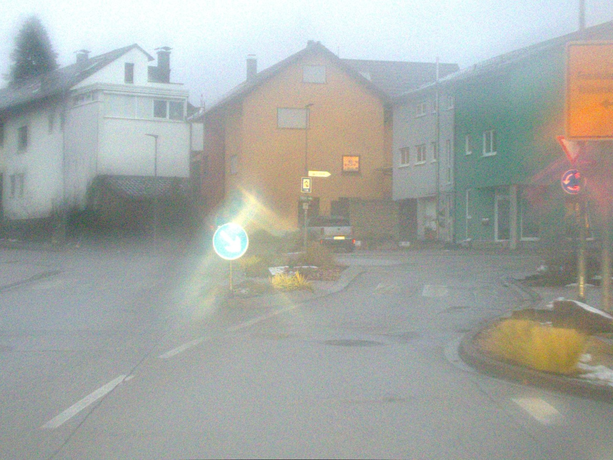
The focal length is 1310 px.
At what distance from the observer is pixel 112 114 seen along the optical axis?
60267 millimetres

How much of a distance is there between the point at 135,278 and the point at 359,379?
9.86 m

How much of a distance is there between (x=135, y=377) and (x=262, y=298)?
9810mm

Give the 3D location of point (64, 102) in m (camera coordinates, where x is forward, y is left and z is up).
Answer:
(64.66, 11.97, 6.25)

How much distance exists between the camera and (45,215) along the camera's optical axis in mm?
67275

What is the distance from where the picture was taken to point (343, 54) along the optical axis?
3028 inches

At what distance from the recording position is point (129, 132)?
60.6 m

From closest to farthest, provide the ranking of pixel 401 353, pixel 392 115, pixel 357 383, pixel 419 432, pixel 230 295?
pixel 419 432 → pixel 357 383 → pixel 401 353 → pixel 230 295 → pixel 392 115

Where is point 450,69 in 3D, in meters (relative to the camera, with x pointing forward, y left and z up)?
(16.21, -1.77, 1.96)

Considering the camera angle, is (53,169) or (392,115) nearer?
(53,169)

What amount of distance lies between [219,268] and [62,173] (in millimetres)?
45104

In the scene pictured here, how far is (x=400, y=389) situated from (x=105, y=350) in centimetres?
401

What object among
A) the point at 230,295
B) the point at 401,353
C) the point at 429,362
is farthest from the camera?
the point at 230,295

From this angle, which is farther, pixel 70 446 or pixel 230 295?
pixel 230 295

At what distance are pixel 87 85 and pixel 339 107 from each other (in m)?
18.8

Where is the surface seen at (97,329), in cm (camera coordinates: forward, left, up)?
(1712, 273, -129)

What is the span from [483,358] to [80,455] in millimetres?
6364

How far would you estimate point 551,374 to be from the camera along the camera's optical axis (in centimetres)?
1234

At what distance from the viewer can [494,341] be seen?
1596 cm

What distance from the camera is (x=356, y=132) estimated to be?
77335 millimetres

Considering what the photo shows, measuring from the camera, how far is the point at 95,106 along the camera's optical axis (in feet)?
202

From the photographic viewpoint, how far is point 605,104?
15.9 m

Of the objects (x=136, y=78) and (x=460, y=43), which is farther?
(x=136, y=78)
